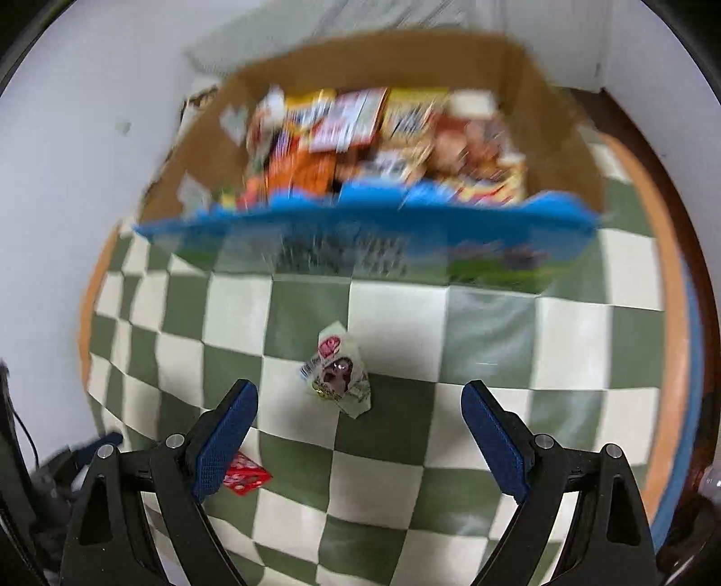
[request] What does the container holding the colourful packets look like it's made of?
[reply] It looks like it is made of cardboard.
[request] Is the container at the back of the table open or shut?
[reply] It is open at the top.
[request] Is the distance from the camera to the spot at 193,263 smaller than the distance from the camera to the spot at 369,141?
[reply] No
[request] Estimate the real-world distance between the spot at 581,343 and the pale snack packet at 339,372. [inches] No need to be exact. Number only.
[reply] 8
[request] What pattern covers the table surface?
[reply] green and white checks
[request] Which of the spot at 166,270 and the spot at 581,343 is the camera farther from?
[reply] spot at 166,270
